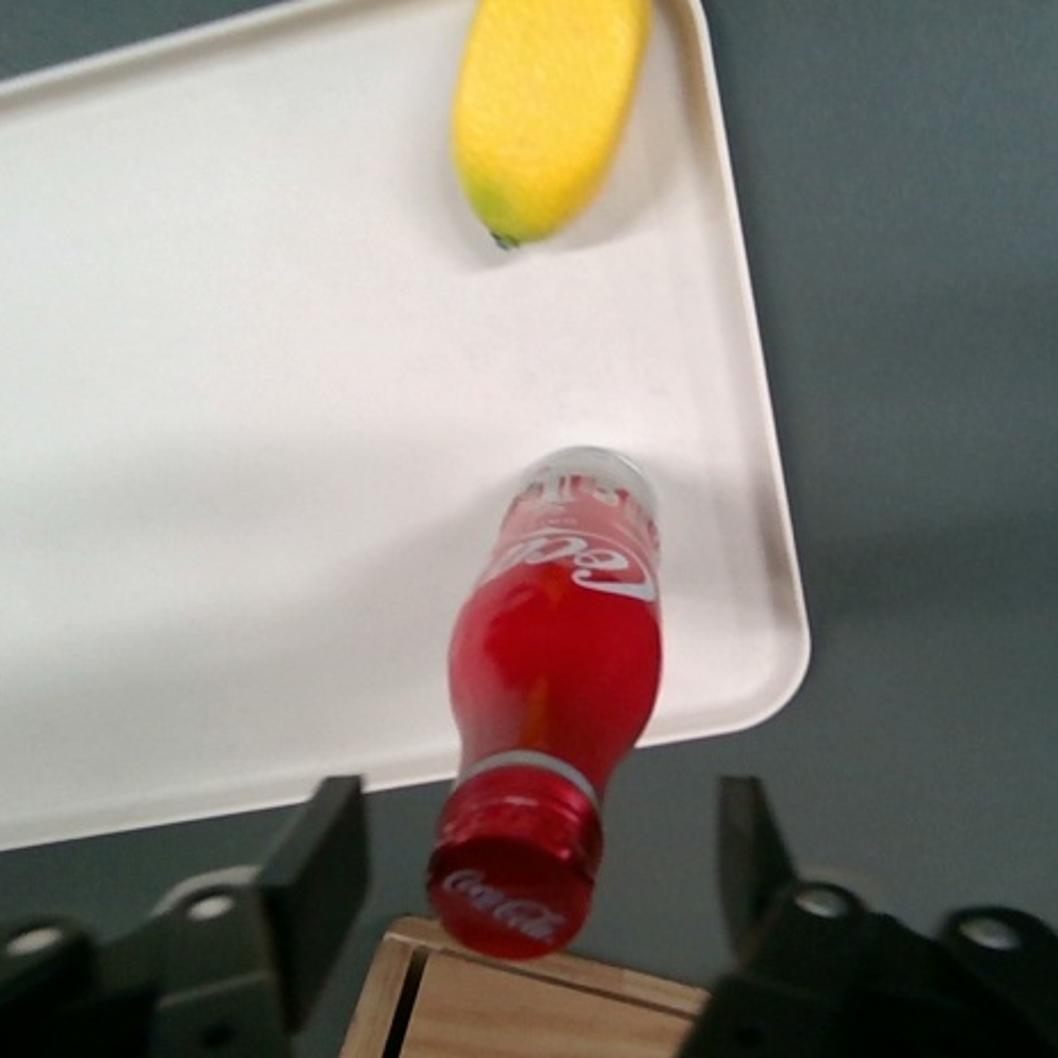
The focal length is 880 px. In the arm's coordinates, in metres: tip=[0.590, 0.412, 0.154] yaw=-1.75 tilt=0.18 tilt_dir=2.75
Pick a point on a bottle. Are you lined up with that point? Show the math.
Bottle: at (557, 630)
Spot straight below the gripper: (529, 813)
Offset right in the image: about 0.002 m
Offset up in the image: about 0.017 m
Image right, in the arm's axes = (cos(yaw), sin(yaw)) = (cos(-1.75), sin(-1.75)) = (-0.178, -0.984)
Image up, in the arm's axes = (-sin(yaw), cos(yaw)) = (0.984, -0.178)
Move = offset right * image right + offset up * image up = 0.002 * (-0.178, -0.984) + 0.017 * (0.984, -0.178) = (0.016, -0.005) m
New position = tip + move = (0.590, 0.412) + (0.016, -0.005) = (0.606, 0.407) m
Length of the move = sqrt(0.016^2 + (-0.005)^2) = 0.017 m
Lined up (within 0.02 m)? 0.017 < 0.02, so yes
